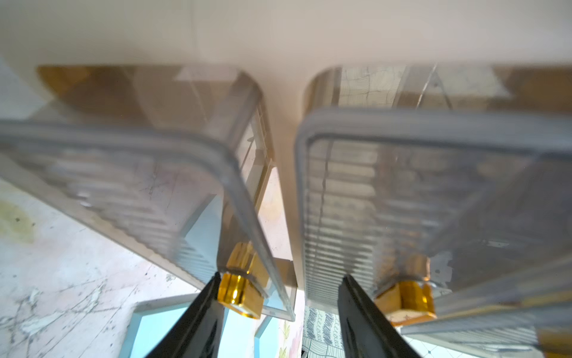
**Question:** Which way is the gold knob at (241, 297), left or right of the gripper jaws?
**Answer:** left

